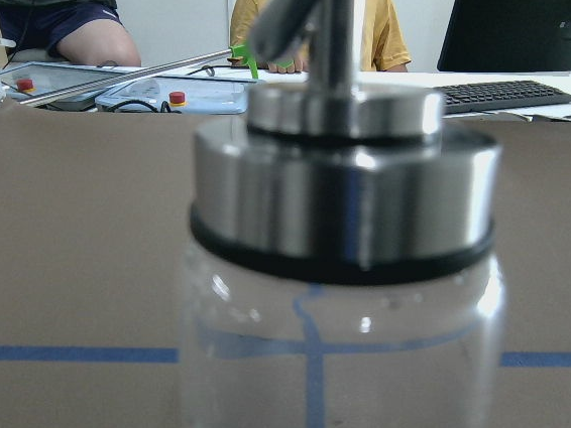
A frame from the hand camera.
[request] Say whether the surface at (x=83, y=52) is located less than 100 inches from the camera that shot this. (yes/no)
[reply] Yes.
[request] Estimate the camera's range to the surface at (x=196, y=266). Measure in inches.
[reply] I'd estimate 12.4 inches.
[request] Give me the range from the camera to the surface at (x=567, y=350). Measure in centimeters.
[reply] Approximately 26.2 centimeters.
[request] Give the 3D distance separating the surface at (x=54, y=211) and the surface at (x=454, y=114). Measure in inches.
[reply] Around 31.3 inches, point to point.
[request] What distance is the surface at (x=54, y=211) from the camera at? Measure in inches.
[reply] I'd say 15.0 inches.
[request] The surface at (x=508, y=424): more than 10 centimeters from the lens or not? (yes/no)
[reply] Yes.
